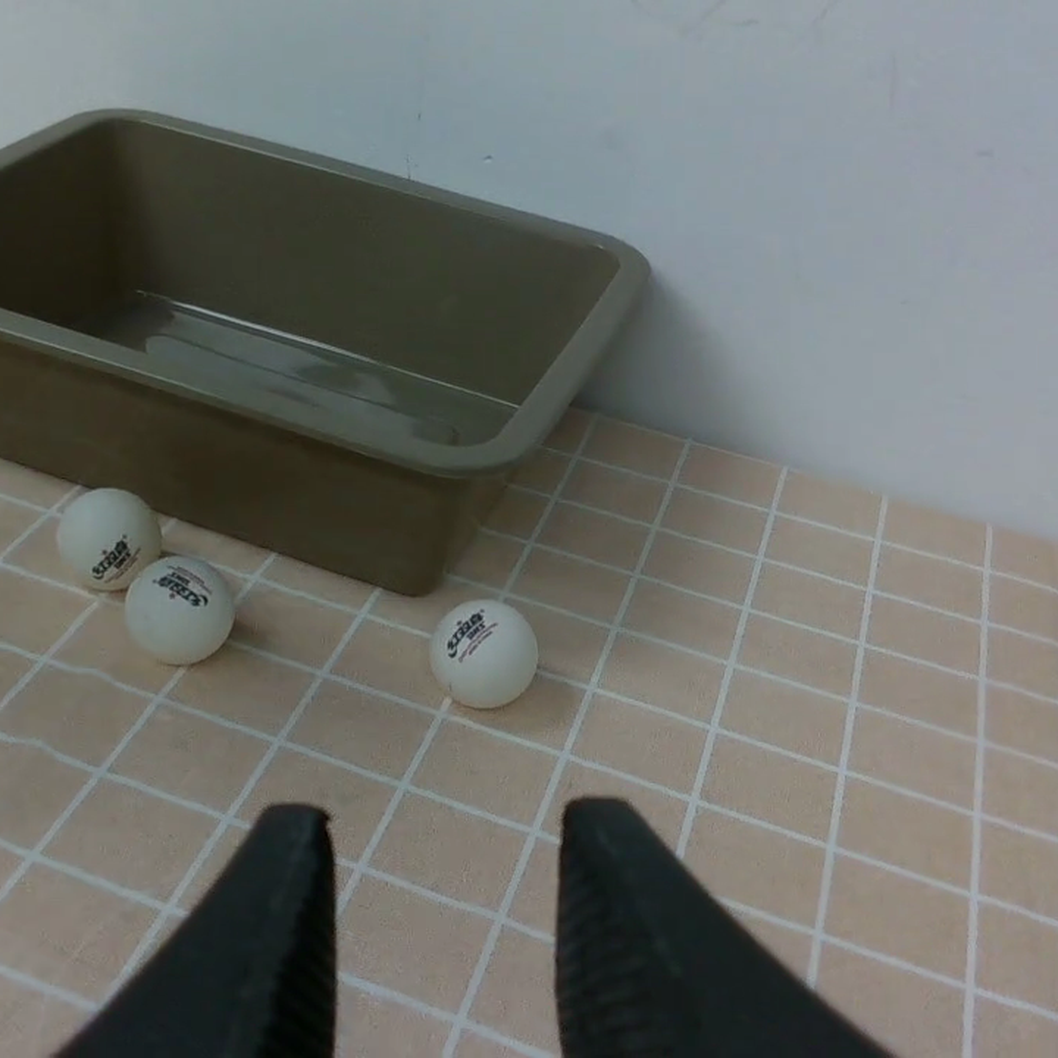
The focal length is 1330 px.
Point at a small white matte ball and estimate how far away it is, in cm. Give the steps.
Pixel: (180, 607)
Opposite edges: (141, 571), (217, 648)
Size in pixels = sqrt((217 - 141)^2 + (648 - 571)^2) = 108 px
True size: about 3.9 cm
Depth = focal length * true size / size in pixels = 1330 * 3.9 / 108 = 48.0 cm
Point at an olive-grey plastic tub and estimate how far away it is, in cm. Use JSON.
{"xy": [225, 325], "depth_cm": 70.7}
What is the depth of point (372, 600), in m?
0.544
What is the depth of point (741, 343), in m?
0.642
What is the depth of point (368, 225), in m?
0.659
